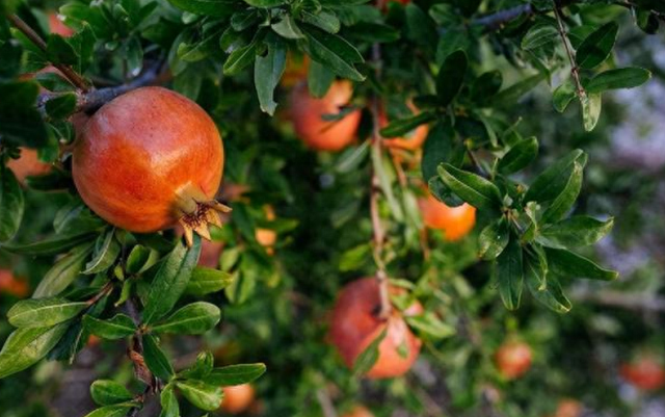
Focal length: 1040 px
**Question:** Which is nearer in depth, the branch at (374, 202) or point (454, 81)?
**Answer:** Point (454, 81)

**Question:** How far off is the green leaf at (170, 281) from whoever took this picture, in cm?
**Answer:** Approximately 58.1 centimeters

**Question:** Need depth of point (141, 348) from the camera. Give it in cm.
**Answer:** Approximately 58.0 centimeters

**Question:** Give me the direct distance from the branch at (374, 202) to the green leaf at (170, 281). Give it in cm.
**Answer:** Approximately 28.8 centimeters

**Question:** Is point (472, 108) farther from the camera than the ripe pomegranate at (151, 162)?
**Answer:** Yes

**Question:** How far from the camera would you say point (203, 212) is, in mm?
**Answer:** Approximately 586 millimeters

